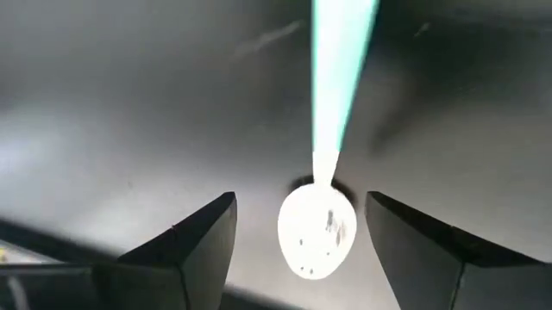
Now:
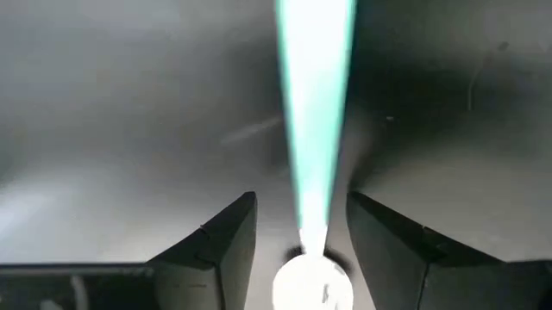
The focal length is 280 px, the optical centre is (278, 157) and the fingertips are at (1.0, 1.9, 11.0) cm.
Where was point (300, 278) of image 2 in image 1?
[305, 208]
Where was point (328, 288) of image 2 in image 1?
[331, 216]
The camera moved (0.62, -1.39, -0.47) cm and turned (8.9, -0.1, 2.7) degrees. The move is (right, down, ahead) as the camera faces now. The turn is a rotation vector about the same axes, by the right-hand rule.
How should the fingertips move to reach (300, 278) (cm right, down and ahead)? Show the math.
Same point in image 1: (305, 208)
Lens distortion: small
With the camera's turn undone = (305, 208) rotated by (-8.9, 0.1, -2.7) degrees = (310, 253)
Shift in y = 253 - 278 = -25 px
Pixels from centre = 253 - 157 = 96 px
Depth = (focal length * move down - pixels from centre * move ahead) / shift = (280 * (-1.39) - 96 * (-0.47)) / (-25) = (-389.2 - (-45.12)) / (-25) = -344.08 / (-25) = 13.8 cm
Right of the camera = (x - centre x) * depth / focal length = (300 - 278) * 13.8 / 280 = 1.1 cm
Down from the camera = (y - centre y) * depth / focal length = (278 - 157) * 13.8 / 280 = 6.0 cm
From the fingertips = (right, down, depth) - fingertips = (1.1, 6.0, 13.8) - (1.0, 1.9, 11.0) = (0.1, 4.1, 2.8) cm
Is that point where the fingertips would close? no
